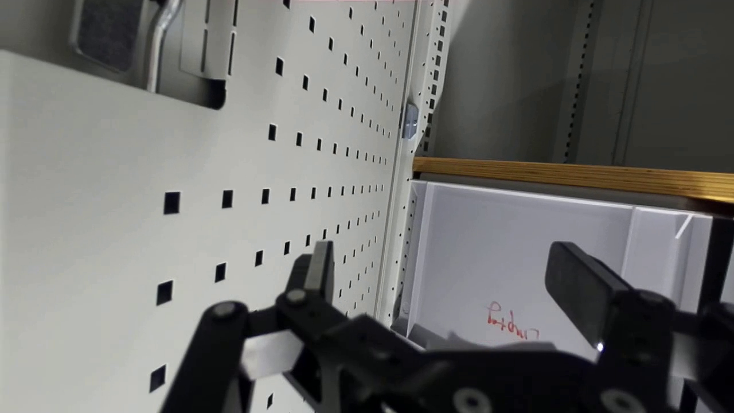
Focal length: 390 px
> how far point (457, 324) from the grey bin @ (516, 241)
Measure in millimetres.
approx. 158 millimetres
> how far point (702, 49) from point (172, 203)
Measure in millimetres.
approx. 1111 millimetres
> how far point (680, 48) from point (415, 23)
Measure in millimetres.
approx. 670 millimetres
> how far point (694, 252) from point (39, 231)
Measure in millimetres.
approx. 514 millimetres
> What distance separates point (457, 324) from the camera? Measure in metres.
approx. 0.582 metres
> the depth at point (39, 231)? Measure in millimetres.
approx. 115 millimetres
